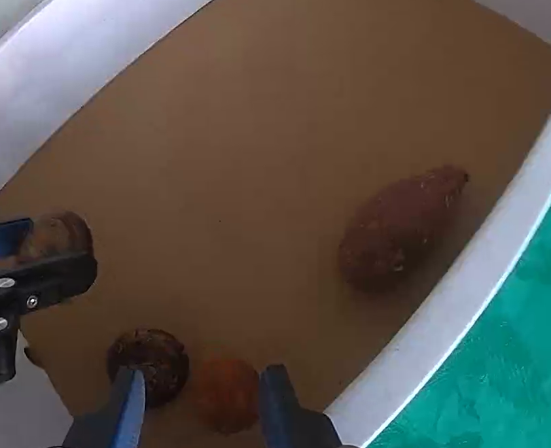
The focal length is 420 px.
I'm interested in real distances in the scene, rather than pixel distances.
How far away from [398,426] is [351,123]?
0.558 feet

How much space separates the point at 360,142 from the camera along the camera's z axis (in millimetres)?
240

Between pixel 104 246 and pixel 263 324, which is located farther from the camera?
pixel 104 246

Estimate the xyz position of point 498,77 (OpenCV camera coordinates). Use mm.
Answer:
(157, -103, 248)

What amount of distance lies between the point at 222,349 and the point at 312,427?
0.384ft

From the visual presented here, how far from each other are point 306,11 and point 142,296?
0.24 metres

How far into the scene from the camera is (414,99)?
0.25 metres

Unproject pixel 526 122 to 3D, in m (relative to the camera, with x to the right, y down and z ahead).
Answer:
(0.165, -0.069, 0.230)

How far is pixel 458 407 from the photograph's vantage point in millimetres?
181

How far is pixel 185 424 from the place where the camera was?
0.604ft

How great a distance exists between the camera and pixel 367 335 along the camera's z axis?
0.19m

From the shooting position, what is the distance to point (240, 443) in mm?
177

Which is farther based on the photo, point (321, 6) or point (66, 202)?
point (321, 6)

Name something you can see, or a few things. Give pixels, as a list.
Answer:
- brown mottled fruit [60, 232]

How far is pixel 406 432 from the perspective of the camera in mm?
180

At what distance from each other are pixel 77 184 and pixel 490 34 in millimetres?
323

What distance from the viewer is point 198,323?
8.19 inches

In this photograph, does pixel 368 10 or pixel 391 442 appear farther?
pixel 368 10
